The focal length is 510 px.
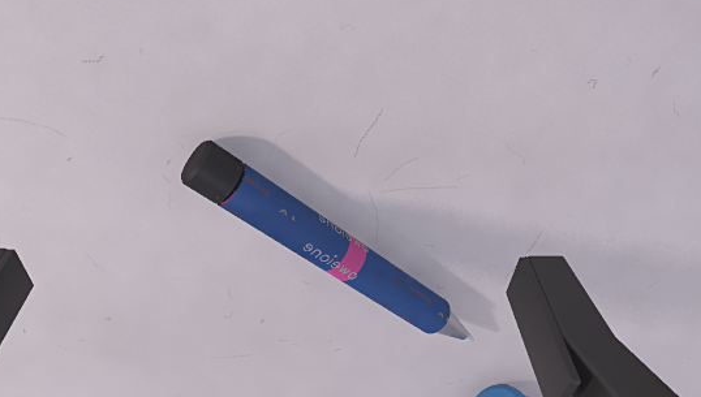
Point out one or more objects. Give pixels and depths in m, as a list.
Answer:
- marker (315, 238): 0.135 m

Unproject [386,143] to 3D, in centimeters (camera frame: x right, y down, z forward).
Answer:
(0.9, -1.4, 13.4)

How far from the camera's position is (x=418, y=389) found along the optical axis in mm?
207

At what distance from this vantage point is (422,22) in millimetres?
116

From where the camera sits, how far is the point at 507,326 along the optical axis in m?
0.19

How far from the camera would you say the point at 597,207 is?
15.5 cm

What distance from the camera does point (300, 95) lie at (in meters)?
0.12

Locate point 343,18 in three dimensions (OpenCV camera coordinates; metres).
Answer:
(-0.002, -0.039, 0.113)

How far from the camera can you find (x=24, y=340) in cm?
16.6

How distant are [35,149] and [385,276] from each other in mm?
100

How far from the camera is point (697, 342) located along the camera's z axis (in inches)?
8.02

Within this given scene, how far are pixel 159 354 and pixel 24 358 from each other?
49 millimetres

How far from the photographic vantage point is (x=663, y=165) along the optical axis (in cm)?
14.8
